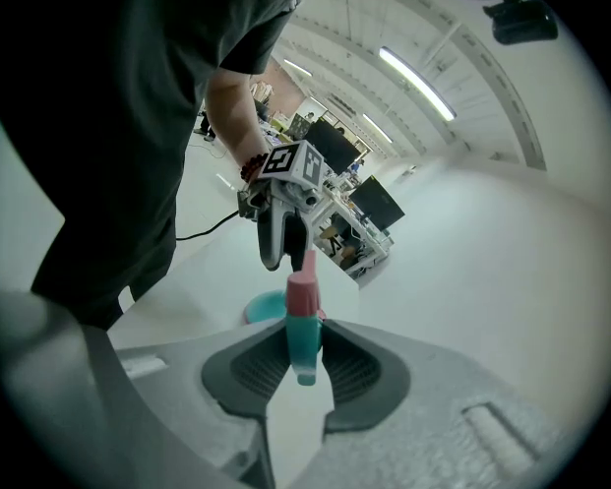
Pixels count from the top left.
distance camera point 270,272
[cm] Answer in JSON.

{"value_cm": 43}

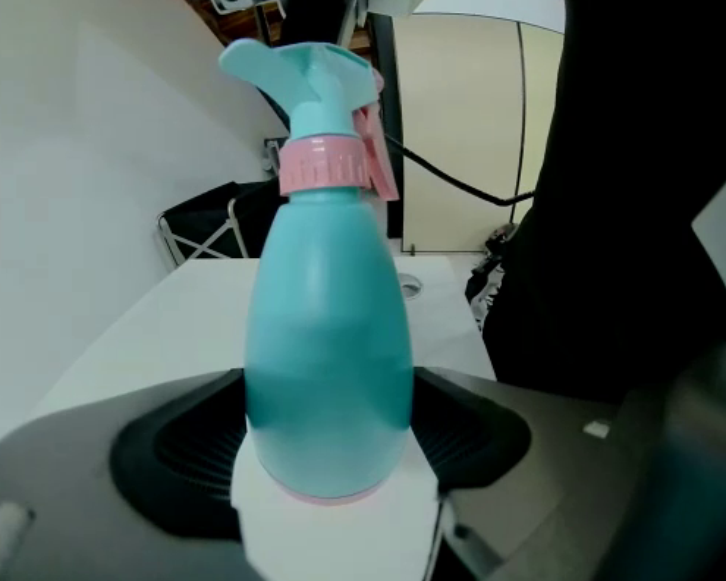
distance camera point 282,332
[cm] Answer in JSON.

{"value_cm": 6}

